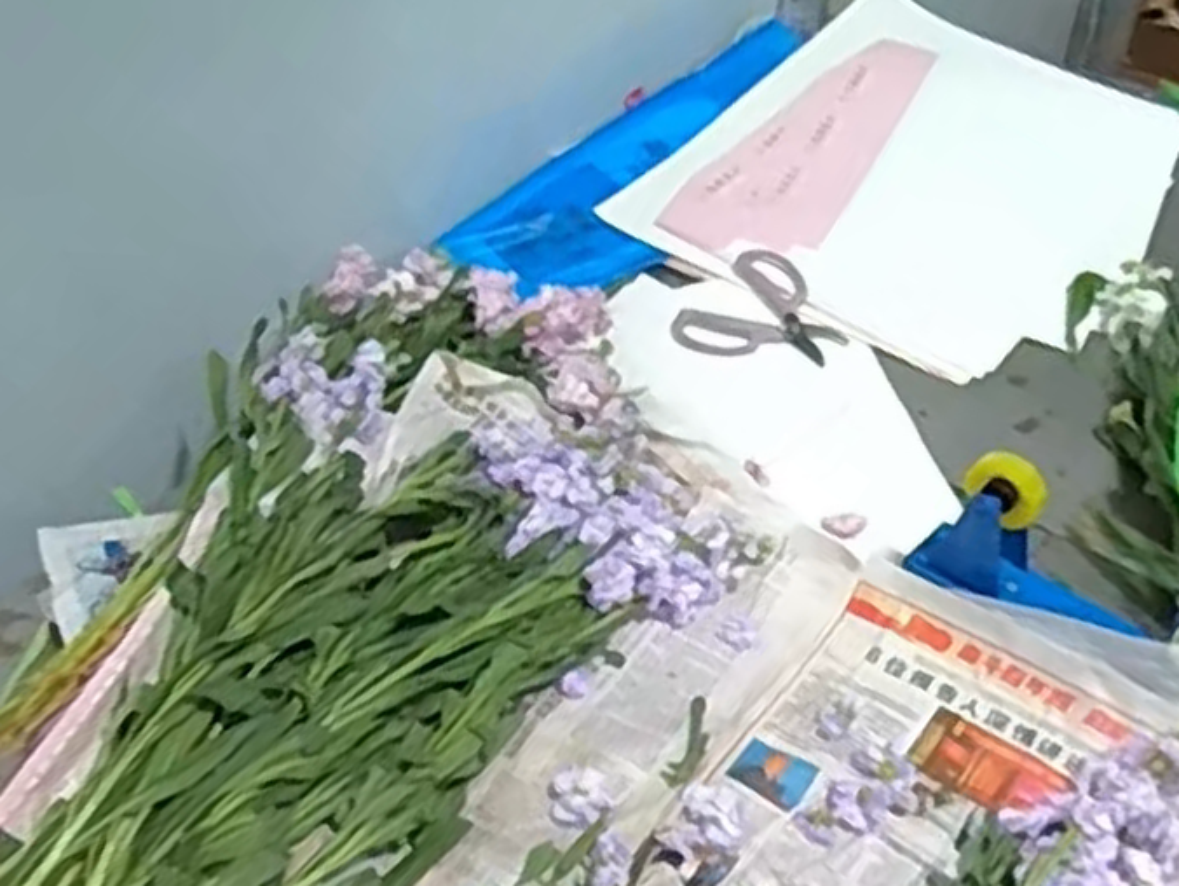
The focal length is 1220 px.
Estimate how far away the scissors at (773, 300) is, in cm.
118.5
